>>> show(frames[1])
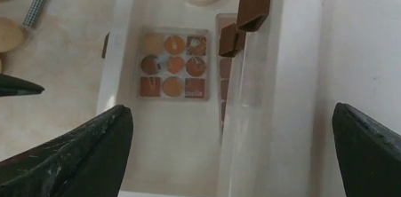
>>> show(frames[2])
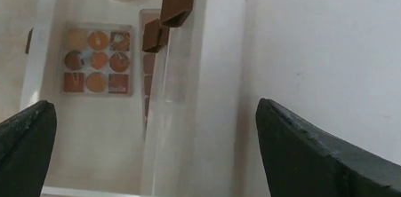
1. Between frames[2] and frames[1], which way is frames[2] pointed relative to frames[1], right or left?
Right.
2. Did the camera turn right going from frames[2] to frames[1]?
No.
